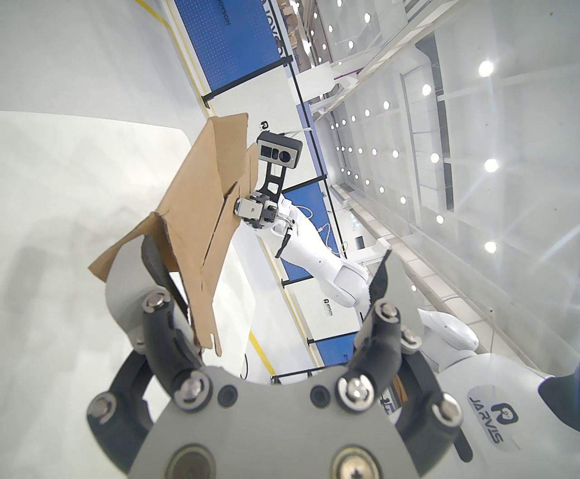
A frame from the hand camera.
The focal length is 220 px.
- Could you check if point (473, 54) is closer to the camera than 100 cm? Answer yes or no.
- no
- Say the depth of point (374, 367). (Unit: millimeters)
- The depth of point (374, 367) is 64 mm.
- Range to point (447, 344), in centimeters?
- The distance from the camera to point (447, 344) is 48.8 cm.
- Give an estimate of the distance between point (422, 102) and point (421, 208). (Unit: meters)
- Point (422, 102) and point (421, 208) are 2.072 m apart.
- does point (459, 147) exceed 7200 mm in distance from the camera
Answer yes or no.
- no
